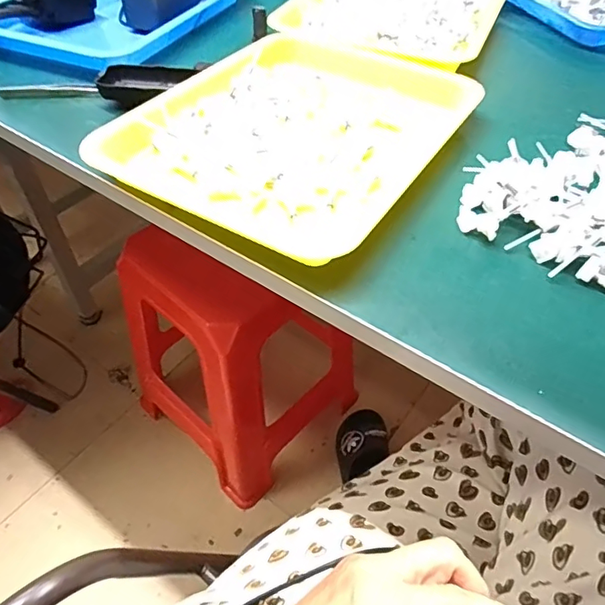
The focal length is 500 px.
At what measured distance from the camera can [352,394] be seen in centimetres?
110.1

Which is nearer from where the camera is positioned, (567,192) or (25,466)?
(567,192)

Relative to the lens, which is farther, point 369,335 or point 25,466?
point 25,466

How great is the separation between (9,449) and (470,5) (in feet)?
3.814

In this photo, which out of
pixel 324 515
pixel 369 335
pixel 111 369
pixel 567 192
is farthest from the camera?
pixel 111 369

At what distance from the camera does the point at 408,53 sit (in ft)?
1.936

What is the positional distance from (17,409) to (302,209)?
0.981 meters

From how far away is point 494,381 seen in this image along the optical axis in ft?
1.010

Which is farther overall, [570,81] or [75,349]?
[75,349]

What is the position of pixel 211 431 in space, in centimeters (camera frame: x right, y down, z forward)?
(-16.3, 23.2, 89.2)

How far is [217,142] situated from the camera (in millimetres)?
457

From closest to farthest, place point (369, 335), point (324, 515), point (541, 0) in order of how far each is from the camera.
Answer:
point (369, 335) → point (324, 515) → point (541, 0)

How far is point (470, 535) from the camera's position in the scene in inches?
17.38

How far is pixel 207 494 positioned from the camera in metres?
0.987

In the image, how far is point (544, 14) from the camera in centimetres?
69.0

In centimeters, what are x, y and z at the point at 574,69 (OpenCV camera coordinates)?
(32.7, -28.0, 59.8)

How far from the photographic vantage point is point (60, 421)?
109.3 cm

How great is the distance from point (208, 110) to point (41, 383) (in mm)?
879

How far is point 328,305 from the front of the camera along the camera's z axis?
13.57 inches

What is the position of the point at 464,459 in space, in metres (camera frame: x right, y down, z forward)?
(0.165, 0.160, 0.507)

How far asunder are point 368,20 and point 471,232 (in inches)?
14.90

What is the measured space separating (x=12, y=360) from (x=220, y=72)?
78.3cm

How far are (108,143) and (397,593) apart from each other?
400 mm
